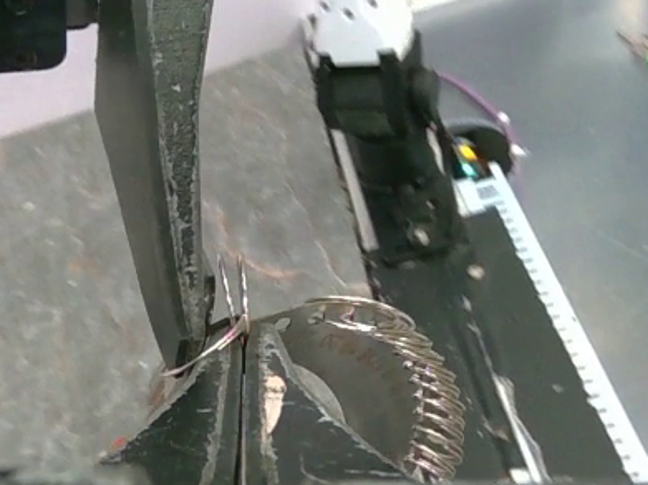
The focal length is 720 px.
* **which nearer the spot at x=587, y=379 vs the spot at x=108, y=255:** The spot at x=587, y=379
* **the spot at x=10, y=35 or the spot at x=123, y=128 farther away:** The spot at x=10, y=35
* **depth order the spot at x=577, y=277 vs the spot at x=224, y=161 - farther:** The spot at x=224, y=161
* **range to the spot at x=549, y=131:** 65 cm
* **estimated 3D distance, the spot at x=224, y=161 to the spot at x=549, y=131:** 31 cm
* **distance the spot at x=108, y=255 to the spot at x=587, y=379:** 42 cm
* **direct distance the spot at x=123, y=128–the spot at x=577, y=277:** 48 cm
